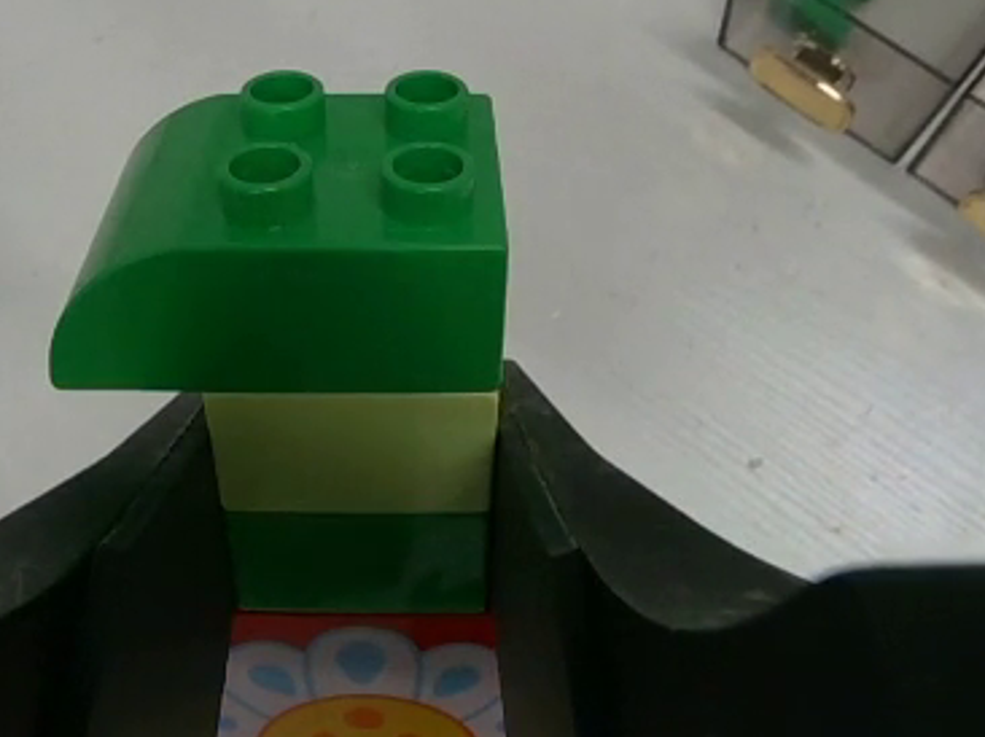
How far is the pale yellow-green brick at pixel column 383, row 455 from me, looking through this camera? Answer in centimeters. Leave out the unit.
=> 12.0
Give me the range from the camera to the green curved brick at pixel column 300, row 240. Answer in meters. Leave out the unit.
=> 0.106
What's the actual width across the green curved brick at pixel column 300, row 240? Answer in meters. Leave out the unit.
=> 0.044
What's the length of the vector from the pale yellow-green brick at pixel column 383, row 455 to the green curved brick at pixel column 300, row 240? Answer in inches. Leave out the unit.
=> 1.1
